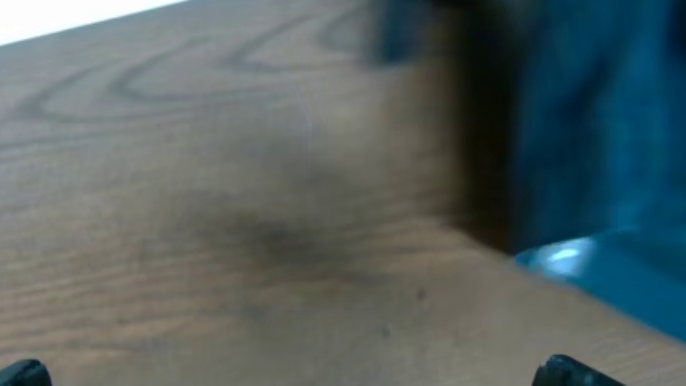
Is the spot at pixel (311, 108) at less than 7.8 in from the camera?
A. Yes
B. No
B. No
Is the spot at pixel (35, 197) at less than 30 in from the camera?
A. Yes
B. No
A. Yes
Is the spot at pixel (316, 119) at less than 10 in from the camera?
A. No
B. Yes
A. No
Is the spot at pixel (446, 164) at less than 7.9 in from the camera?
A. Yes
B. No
B. No
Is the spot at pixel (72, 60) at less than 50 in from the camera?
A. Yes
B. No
A. Yes
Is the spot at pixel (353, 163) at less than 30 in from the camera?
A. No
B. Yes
B. Yes
